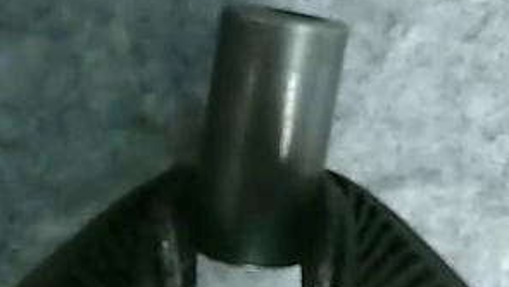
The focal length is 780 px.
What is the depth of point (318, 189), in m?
0.12
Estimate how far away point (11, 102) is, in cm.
12.2
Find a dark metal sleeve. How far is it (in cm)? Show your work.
Location: (280, 57)
Endpoints: (244, 263), (287, 12)
Size in the image = √((287 − 244)² + (263 − 12)²) = 255 px
True size ≈ 3.7 cm
Depth = focal length × true size / size in the image = 780 × 3.7 / 255 = 11.3 cm
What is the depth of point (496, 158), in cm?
14.7
